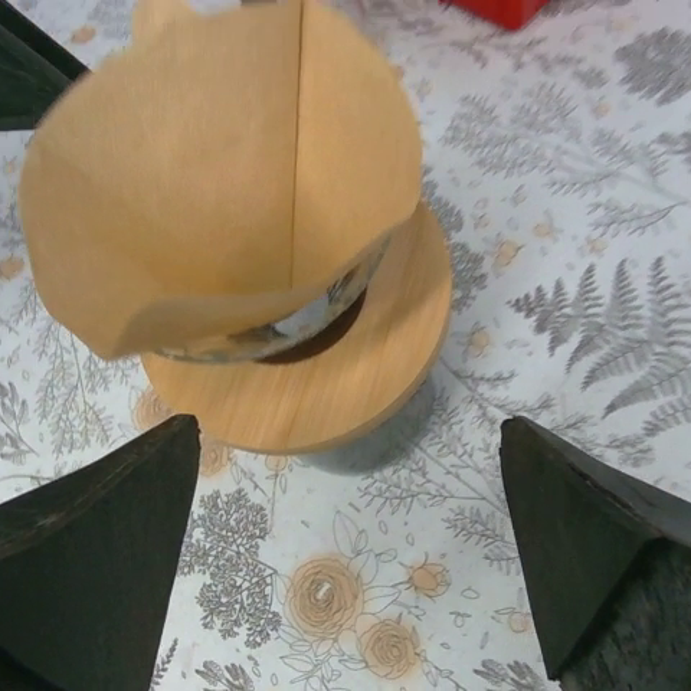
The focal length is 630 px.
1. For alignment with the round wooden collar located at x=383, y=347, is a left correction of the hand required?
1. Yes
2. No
2. No
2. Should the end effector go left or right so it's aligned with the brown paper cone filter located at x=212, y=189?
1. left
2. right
1. left
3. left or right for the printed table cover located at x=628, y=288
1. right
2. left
1. right
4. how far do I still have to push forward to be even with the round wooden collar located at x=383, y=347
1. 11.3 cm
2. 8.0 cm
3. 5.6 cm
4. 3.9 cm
3. 5.6 cm
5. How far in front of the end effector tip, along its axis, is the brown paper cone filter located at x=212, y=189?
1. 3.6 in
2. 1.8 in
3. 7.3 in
1. 3.6 in
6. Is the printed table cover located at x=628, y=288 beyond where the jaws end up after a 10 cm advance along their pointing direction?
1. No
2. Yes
2. Yes
